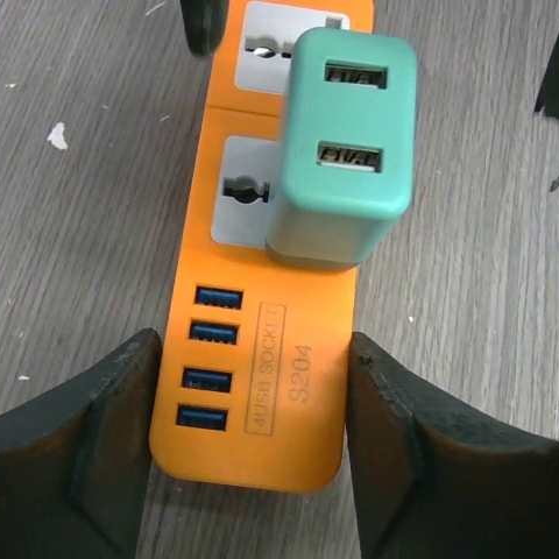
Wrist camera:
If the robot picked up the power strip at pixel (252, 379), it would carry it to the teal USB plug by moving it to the right in the frame.
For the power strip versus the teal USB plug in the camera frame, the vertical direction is down.
